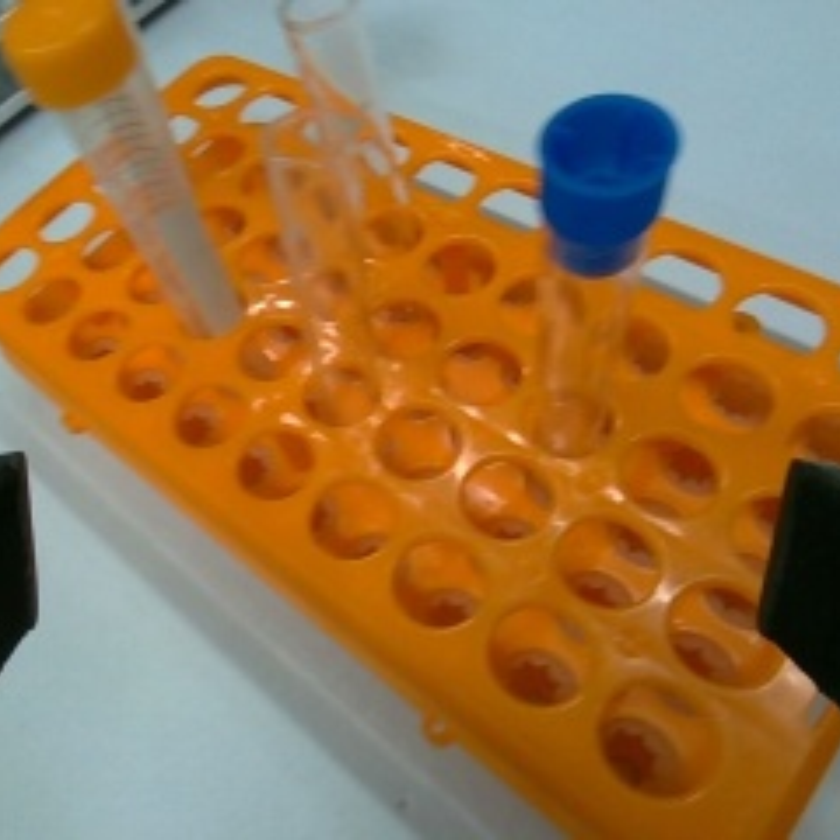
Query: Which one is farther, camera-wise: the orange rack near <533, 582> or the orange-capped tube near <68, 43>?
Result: The orange rack is further away.
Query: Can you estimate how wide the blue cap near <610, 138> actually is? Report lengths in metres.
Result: roughly 0.013 m
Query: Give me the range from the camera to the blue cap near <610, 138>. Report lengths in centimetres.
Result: The camera is 9.4 cm from the blue cap near <610, 138>.
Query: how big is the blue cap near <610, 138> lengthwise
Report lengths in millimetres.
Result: Roughly 22 mm at its longest.
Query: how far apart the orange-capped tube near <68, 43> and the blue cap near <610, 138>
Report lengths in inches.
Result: 3.4 in or so.
